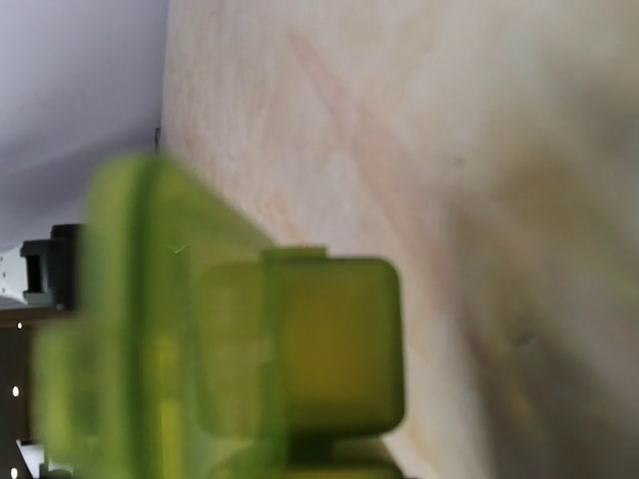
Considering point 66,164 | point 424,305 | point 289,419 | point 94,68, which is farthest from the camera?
point 66,164

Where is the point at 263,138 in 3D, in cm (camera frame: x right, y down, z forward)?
(-2.3, -4.5, 22.1)

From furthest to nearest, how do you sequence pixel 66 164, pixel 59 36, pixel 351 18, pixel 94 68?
pixel 66 164 → pixel 94 68 → pixel 59 36 → pixel 351 18

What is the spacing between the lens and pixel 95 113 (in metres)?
0.622

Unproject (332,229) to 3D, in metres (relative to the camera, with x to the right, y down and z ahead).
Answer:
(0.006, -0.003, 0.158)

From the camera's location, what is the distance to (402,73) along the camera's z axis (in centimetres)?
11.5

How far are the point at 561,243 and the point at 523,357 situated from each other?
22 mm

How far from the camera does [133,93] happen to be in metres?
0.621

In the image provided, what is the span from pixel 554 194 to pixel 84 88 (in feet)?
2.081

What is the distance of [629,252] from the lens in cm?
6.4

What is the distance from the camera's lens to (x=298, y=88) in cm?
17.9

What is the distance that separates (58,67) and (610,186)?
0.636m

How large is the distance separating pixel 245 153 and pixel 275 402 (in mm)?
200

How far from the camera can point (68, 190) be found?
690mm

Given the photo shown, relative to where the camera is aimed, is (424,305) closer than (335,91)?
Yes

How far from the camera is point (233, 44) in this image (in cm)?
26.5

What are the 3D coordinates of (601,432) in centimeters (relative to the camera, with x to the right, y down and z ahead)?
(4.4, 2.9, 6.9)

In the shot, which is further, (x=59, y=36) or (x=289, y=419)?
(x=59, y=36)

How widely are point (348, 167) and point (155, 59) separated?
546mm

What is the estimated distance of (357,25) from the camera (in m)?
0.134

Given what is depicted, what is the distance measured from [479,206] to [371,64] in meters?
0.055

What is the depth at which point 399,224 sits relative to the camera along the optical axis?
0.122m

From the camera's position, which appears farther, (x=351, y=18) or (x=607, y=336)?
(x=351, y=18)
